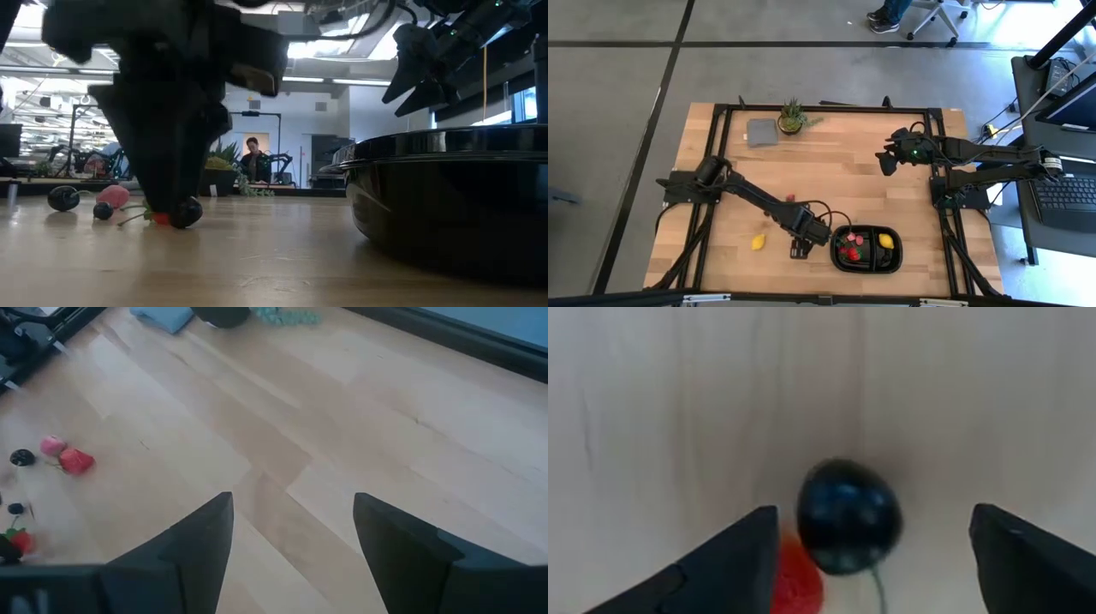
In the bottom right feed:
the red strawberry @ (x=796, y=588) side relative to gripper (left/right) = left
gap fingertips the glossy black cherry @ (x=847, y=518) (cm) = 0.4
